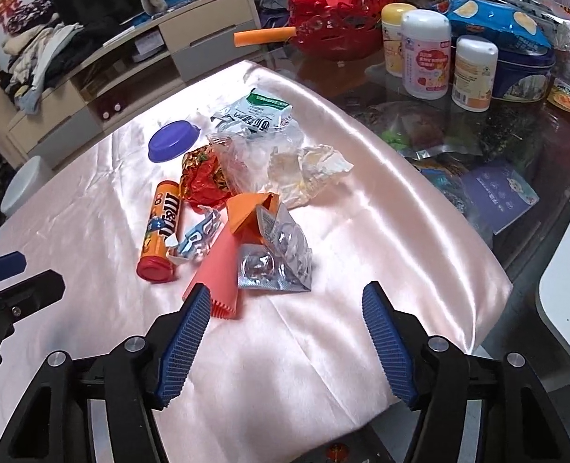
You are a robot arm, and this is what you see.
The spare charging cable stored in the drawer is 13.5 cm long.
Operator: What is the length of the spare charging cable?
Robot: 13.5 cm
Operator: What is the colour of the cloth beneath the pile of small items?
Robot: Pale pink
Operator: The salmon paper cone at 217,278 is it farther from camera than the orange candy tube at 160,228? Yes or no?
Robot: No
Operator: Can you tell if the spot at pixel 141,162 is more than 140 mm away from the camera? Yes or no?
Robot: Yes
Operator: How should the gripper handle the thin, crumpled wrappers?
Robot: Gently, with a light pinch
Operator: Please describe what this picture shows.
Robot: A robotic gripper is positioned over a pale cloth holding a small pile of wrappers, folded paper and other small items, with containers on a dark, glossy surface nearby.
